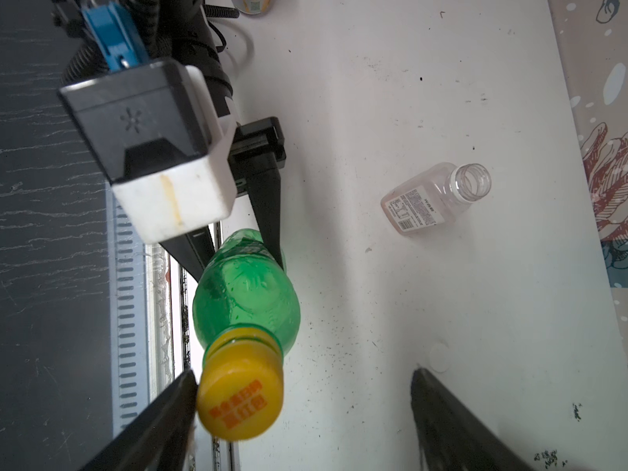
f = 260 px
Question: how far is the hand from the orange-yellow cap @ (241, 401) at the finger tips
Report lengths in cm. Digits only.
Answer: 2.3

